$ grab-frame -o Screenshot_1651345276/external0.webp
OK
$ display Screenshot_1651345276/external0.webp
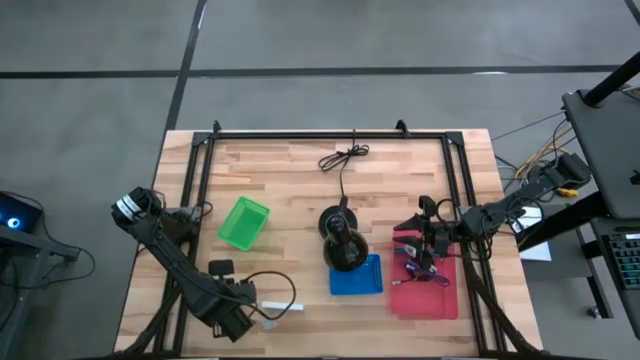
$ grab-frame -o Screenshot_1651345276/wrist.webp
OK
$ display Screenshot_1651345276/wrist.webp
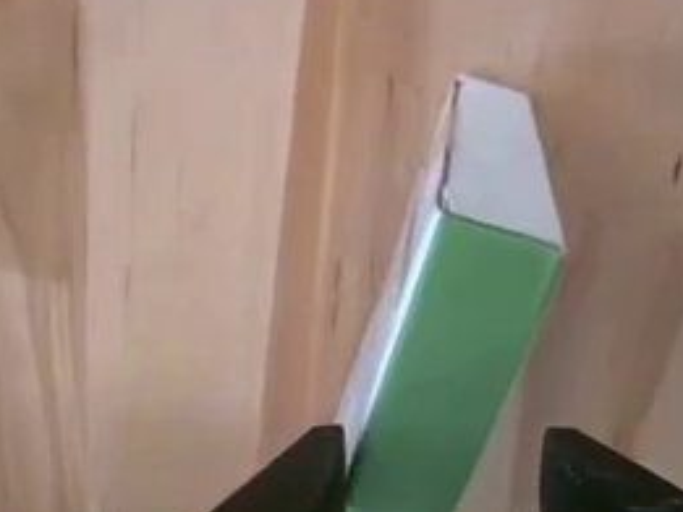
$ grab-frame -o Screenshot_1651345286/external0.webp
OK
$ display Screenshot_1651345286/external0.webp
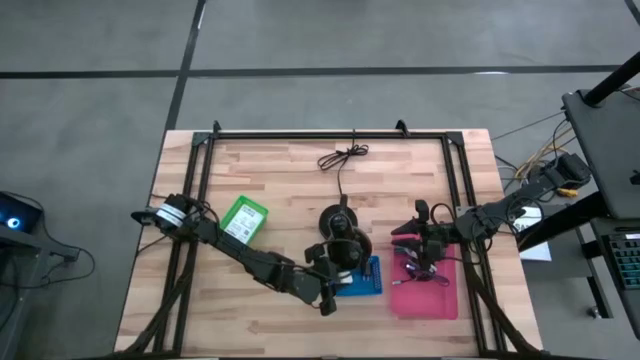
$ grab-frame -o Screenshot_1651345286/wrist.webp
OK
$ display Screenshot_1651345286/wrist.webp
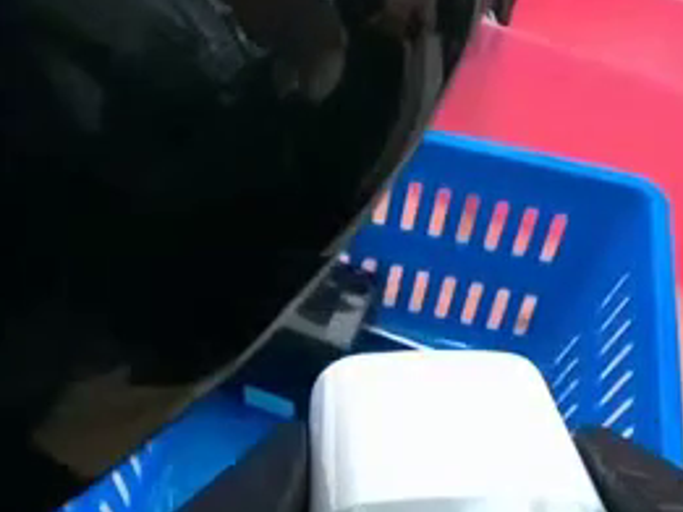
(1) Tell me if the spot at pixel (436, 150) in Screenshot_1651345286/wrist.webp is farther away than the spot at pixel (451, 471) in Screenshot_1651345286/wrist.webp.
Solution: Yes
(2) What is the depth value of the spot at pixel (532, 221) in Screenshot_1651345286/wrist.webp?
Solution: Approximately 201 millimeters
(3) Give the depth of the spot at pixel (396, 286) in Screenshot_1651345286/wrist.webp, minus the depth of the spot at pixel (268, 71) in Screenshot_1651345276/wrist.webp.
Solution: 39 millimeters
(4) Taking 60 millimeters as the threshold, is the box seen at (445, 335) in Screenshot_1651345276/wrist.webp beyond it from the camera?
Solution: Yes
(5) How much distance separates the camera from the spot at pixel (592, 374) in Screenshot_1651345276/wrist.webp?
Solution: Approximately 189 millimeters
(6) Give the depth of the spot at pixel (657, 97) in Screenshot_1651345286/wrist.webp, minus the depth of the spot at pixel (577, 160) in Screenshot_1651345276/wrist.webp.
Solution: 35 millimeters
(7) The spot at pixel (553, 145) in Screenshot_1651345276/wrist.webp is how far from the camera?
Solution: Approximately 171 millimeters
